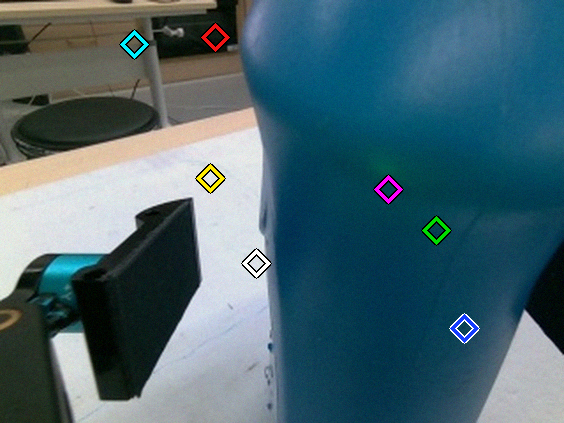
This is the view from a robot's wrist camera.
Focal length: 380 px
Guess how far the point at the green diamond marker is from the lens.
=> 1.3 inches
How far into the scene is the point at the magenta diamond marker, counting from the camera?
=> 1.2 inches
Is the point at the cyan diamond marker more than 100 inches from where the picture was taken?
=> no
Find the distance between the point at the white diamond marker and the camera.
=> 9.6 inches
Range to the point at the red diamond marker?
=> 94.7 inches
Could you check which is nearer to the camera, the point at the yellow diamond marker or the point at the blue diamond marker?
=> the point at the blue diamond marker
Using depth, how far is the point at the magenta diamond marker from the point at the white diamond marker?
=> 8.5 inches
